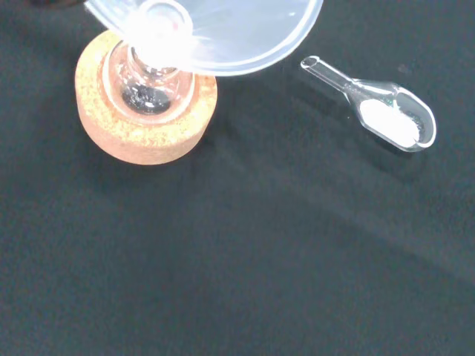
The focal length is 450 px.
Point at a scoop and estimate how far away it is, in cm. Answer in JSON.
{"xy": [387, 107], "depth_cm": 32.2}
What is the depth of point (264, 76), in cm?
31.7
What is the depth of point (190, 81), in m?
0.259
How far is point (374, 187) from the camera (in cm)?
31.4
